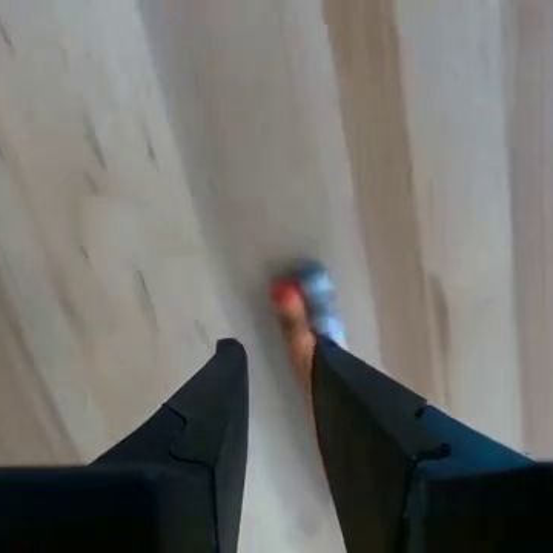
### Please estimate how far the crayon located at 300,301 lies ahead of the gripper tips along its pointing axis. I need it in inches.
1.4 in.

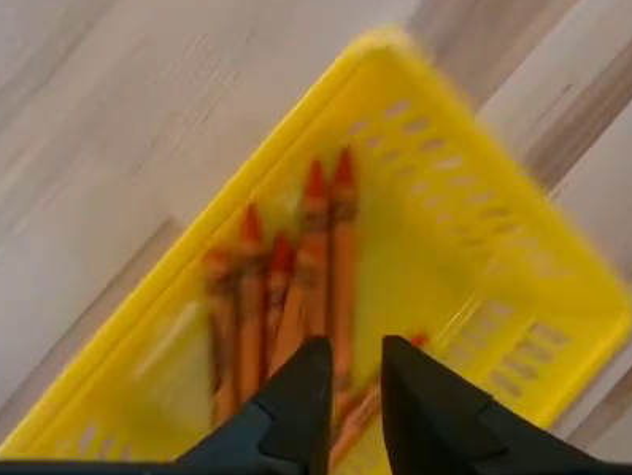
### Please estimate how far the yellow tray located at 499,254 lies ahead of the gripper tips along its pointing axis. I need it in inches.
2.5 in.

